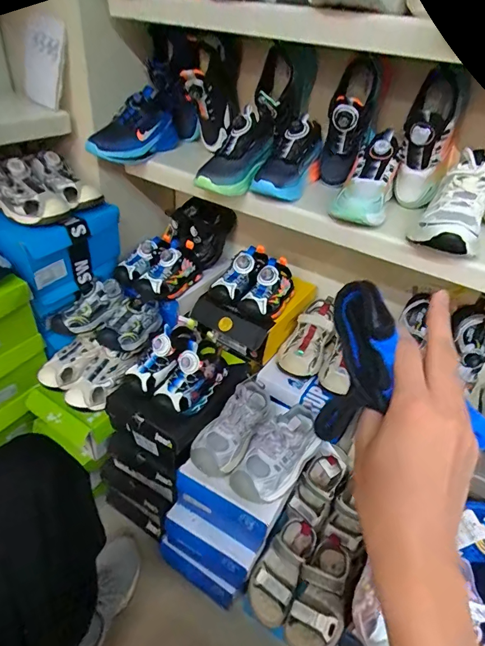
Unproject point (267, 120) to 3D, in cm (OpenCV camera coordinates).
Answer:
(4.6, -36.9, 71.5)

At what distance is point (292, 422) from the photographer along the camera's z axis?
68.4 centimetres

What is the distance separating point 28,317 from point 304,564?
0.697 meters

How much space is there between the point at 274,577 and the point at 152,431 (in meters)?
0.338

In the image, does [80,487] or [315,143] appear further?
[315,143]

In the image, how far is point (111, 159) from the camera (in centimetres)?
79.1

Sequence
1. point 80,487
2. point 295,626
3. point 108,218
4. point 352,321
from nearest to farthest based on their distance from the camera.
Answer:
point 352,321 → point 80,487 → point 295,626 → point 108,218

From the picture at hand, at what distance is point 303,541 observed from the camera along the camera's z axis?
2.446ft

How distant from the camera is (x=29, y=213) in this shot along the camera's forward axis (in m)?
0.787

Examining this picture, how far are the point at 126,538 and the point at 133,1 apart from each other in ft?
3.568

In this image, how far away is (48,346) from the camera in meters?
0.853

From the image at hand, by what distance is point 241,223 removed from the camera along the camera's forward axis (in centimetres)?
96.7

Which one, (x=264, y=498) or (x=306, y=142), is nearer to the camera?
(x=264, y=498)

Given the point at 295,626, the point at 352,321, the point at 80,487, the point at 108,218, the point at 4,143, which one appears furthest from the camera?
the point at 108,218

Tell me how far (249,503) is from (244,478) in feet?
0.126

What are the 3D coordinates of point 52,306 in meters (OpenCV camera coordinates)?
(-0.405, -0.035, 0.835)

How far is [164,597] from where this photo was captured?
85.7cm

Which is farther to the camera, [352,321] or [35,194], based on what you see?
[35,194]

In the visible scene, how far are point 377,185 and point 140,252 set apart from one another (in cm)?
52.6

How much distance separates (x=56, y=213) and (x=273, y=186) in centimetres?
43.3

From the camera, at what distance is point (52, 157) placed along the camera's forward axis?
2.573ft

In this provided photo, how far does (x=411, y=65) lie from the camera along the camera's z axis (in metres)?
0.674

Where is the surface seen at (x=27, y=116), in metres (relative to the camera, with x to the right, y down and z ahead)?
(-0.393, -0.377, 0.717)
